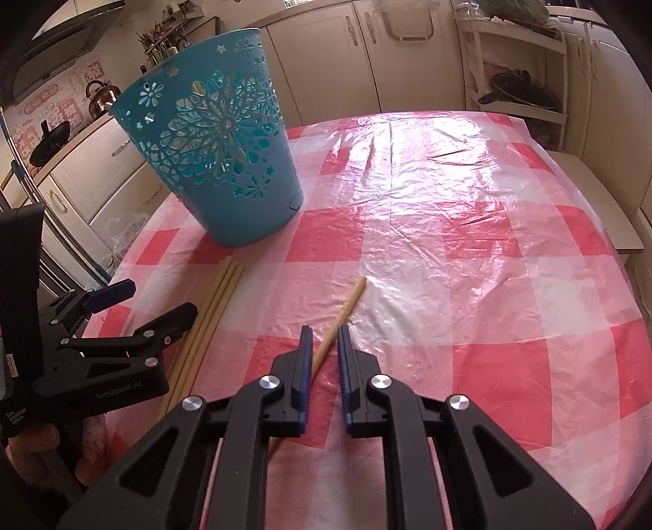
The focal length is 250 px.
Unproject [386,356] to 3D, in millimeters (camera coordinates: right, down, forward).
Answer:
(30, 41, 119)

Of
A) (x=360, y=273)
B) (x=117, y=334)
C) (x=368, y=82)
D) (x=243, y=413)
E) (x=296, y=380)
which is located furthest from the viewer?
(x=368, y=82)

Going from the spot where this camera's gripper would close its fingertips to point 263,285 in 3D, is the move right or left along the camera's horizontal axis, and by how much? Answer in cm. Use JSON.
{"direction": "left", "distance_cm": 4.6}

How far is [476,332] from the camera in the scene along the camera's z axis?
110 mm

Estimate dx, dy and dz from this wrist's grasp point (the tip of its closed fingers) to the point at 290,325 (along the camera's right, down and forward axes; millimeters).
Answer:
(-22, -6, 17)

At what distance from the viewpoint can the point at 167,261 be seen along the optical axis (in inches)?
9.06

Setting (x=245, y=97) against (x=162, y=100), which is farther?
(x=245, y=97)

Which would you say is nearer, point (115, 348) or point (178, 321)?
point (115, 348)

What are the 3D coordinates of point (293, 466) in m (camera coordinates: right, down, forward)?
(-0.016, 0.093, 0.094)

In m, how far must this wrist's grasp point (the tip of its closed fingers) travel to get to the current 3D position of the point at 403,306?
0.05

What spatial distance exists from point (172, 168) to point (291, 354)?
14.3 centimetres

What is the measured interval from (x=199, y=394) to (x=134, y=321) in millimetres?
126

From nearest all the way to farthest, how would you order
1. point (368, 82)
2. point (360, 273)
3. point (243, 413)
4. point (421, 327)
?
1. point (243, 413)
2. point (421, 327)
3. point (360, 273)
4. point (368, 82)

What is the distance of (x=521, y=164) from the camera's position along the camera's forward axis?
7.01 inches

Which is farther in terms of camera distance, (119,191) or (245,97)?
(119,191)

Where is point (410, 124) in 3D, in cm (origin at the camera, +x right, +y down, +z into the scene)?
(10.9, -19.4, 27.2)

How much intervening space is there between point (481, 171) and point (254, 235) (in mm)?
212

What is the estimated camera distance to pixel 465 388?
95mm

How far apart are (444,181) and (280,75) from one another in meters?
1.07

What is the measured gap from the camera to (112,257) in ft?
2.41

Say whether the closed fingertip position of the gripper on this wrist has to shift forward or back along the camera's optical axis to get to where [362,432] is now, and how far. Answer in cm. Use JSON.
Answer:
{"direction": "back", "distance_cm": 6.5}

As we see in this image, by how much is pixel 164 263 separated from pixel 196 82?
0.629ft

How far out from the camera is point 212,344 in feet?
0.50

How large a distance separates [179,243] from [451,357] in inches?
10.78

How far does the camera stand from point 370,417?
65 mm

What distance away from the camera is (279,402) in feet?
0.24

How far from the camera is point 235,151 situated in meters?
0.14
